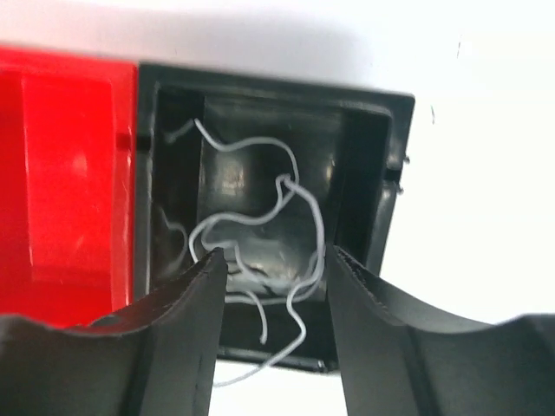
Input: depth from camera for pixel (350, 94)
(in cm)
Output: 14.3
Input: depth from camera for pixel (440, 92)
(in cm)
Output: 21.6
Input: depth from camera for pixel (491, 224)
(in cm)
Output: 23.4
